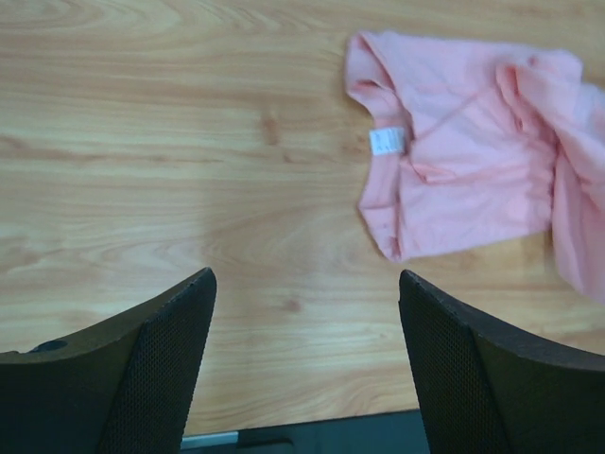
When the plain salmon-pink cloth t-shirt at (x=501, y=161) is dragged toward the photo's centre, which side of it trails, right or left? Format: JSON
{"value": "right"}
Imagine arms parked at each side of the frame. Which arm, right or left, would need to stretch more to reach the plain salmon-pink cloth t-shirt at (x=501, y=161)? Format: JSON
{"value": "left"}
